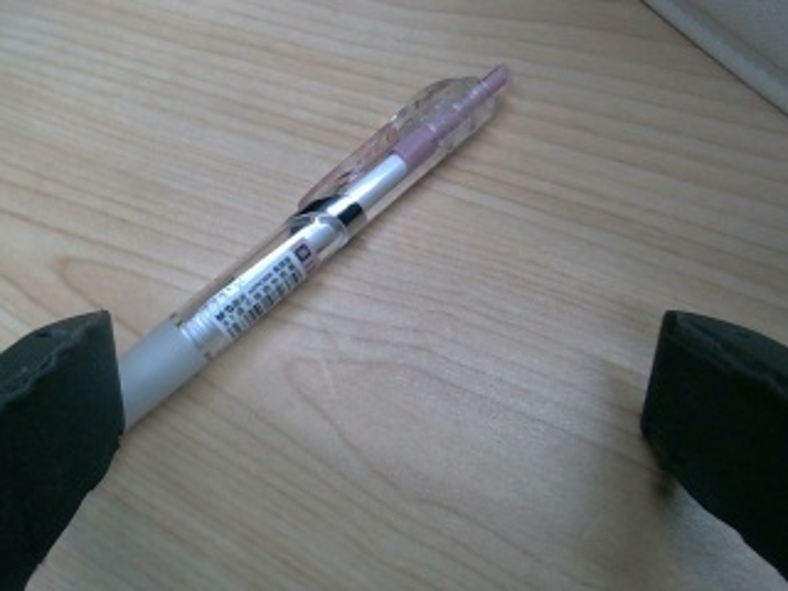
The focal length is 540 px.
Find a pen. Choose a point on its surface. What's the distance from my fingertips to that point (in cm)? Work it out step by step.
Where the fingertips would meet: at (378, 326), depth ≈ 11.2 cm
Pen: at (446, 112), depth ≈ 11.8 cm
Forward = object depth - fingertip depth = 11.8 - 11.2 = 0.6 cm
Right of the fingertips ≈ 1.6 cm
Down from the fingertips ≈ -4.7 cm
Distance = √(forward² + right² + down²) = √(0.6² + 1.6² + (-4.7)²) = 5.0 cm
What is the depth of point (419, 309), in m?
0.109
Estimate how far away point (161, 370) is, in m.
0.099
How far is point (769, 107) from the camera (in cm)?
12.4
